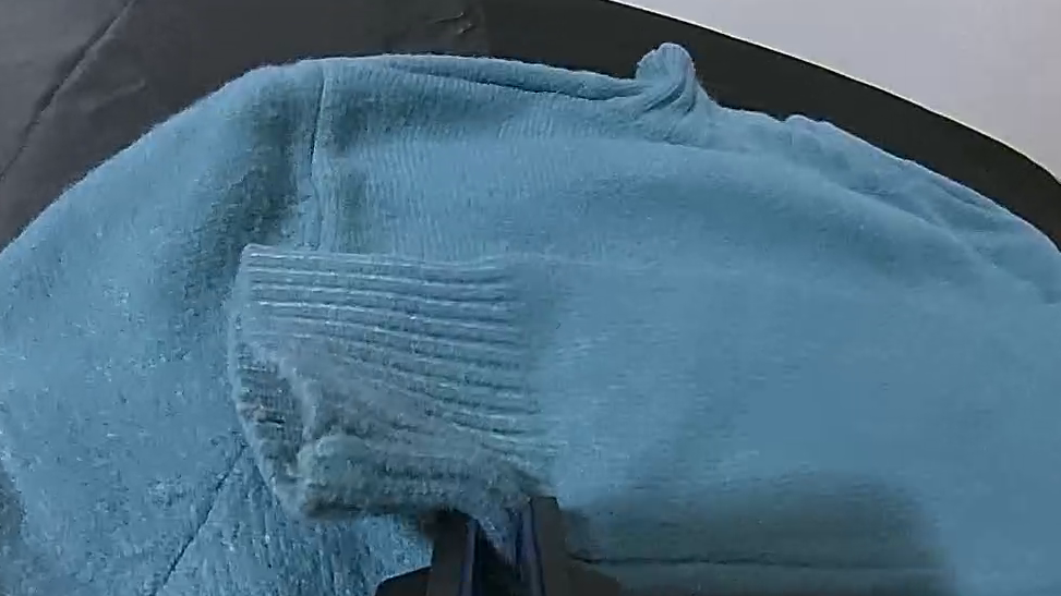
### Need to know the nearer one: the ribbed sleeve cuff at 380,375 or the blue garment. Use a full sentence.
Weighing the ribbed sleeve cuff at 380,375 against the blue garment for camera distance, the nearer is the ribbed sleeve cuff.

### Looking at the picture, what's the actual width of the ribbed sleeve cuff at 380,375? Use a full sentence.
The ribbed sleeve cuff at 380,375 is roughly 6.4cm across.

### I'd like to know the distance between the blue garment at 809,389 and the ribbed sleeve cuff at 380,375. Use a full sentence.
A straight line from the blue garment at 809,389 to the ribbed sleeve cuff at 380,375 would be 11.6cm long.

